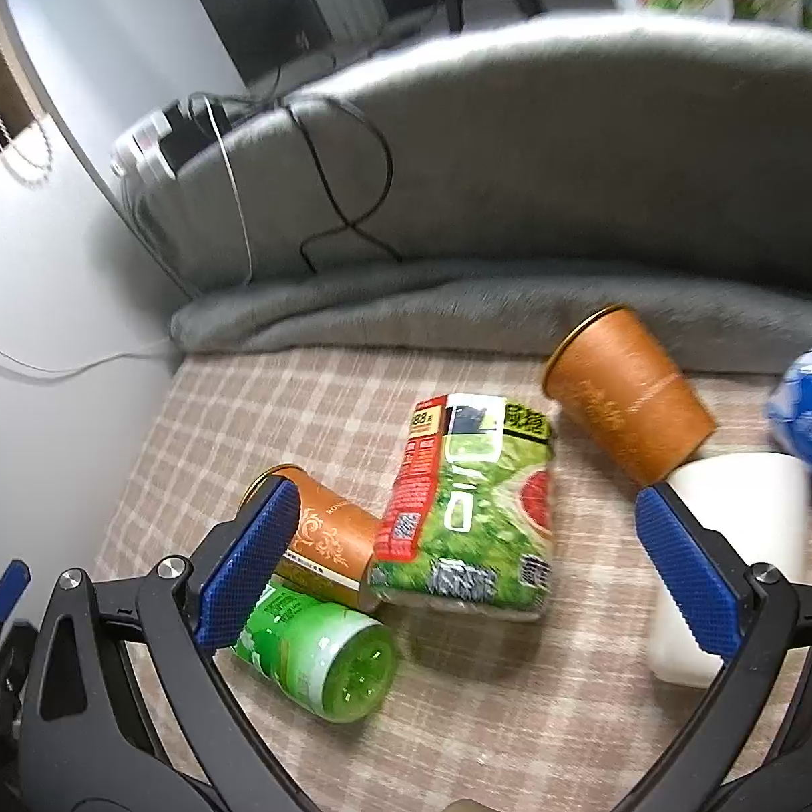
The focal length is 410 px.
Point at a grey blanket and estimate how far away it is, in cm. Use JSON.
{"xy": [594, 178], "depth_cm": 20.7}
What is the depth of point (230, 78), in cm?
45.7
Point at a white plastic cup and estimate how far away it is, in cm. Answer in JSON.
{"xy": [741, 532], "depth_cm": 12.0}
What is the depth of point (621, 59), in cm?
14.7
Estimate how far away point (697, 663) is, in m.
0.10
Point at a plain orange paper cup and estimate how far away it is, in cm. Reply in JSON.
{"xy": [628, 398], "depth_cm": 18.3}
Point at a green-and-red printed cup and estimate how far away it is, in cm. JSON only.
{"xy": [467, 512], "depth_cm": 15.2}
